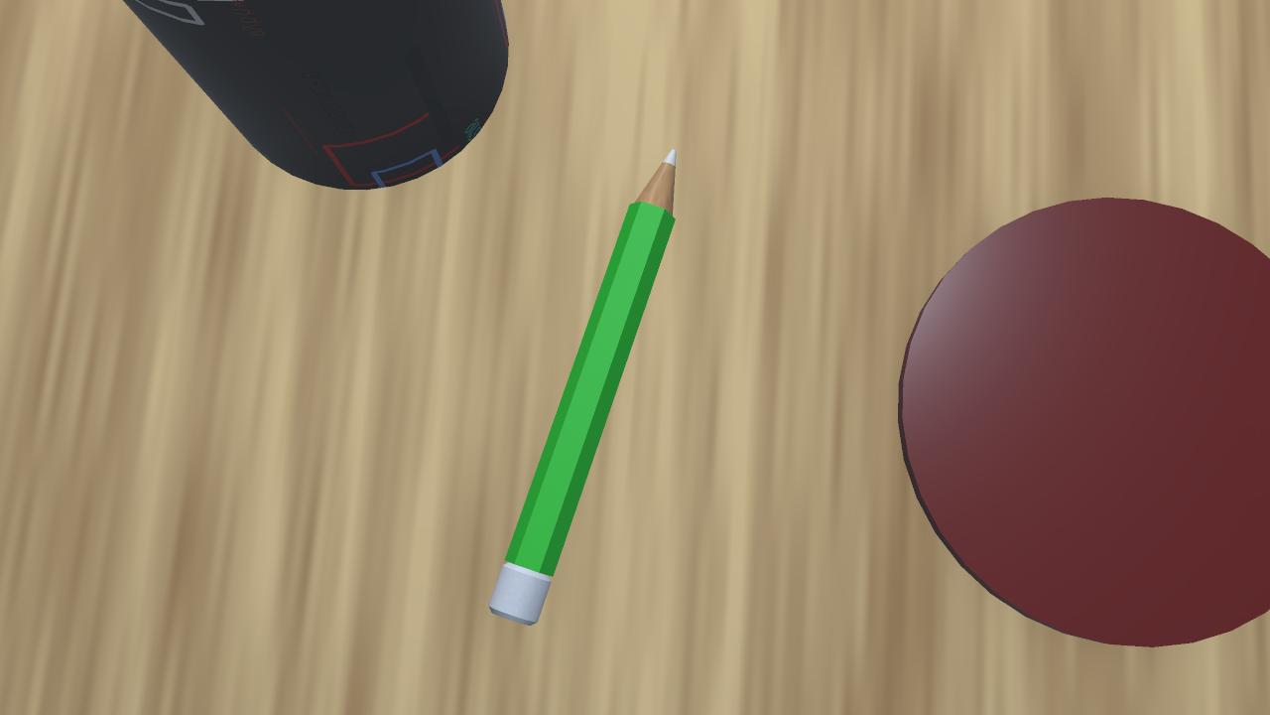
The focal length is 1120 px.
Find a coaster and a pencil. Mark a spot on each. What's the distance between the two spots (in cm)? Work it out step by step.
Coaster: pixel (1100, 420), depth ≈ 22.4 cm
Pencil: pixel (586, 402), depth ≈ 21.9 cm
Gap in the image plane ≈ 10.2 cm
Depth gap = 22.4 - 21.9 = 0.5 cm
Total distance = √(gap in the image plane² + depth gap²) = √(10.2² + 0.5²) = 10.2 cm
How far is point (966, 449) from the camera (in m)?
0.223
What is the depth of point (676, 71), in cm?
24.2
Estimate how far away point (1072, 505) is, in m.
0.221
